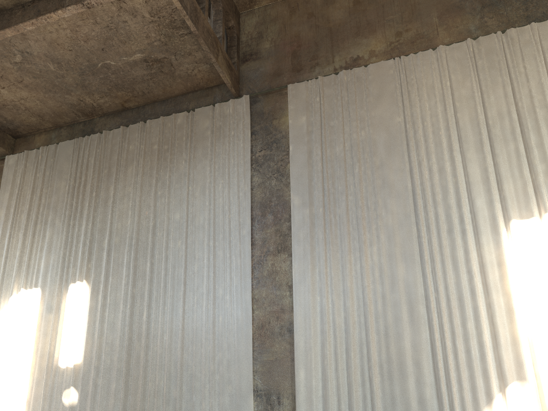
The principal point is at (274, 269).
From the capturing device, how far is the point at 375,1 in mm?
11303

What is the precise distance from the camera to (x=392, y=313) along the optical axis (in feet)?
28.9

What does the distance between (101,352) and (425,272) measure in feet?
23.9

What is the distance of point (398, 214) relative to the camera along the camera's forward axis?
935cm

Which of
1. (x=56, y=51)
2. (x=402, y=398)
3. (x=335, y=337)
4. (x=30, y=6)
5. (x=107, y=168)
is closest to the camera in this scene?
(x=402, y=398)

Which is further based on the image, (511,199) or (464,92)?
(464,92)

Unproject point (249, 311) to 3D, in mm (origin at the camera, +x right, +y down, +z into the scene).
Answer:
(-507, 888, 9799)

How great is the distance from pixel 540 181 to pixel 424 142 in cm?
229

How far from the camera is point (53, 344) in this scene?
1118 cm

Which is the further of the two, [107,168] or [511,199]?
[107,168]

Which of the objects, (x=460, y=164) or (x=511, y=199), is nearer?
(x=511, y=199)

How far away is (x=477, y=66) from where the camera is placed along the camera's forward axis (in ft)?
31.9

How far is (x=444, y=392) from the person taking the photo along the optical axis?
8.11 metres

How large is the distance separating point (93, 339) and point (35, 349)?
1.69 m

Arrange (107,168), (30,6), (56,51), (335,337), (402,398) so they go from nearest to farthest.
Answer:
(402,398)
(335,337)
(30,6)
(56,51)
(107,168)

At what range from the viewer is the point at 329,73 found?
36.4 ft

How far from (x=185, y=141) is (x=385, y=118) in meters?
4.88

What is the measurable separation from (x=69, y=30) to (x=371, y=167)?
7.29 m

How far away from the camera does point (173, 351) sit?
397 inches

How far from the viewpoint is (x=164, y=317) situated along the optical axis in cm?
1042

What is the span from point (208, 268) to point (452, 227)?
5105mm

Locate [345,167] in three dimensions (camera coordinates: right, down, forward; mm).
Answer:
(1543, -2184, 10081)

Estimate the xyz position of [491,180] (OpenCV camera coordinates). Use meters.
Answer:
(4.11, -1.69, 8.91)
